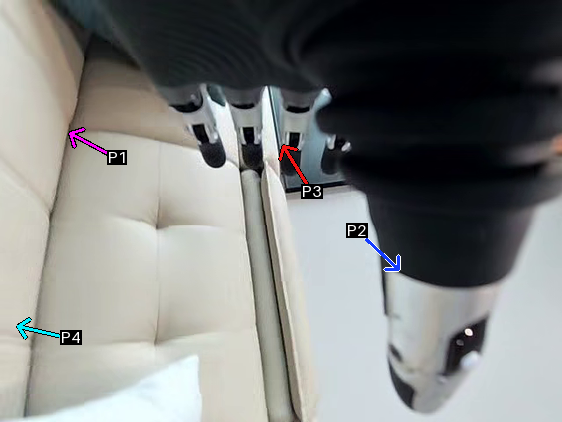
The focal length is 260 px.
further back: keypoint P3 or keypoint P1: Keypoint P1
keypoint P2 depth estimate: 6.4 centimeters
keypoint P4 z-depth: 35.4 centimeters
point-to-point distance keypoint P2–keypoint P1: 65.6 centimeters
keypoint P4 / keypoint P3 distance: 45.3 centimeters
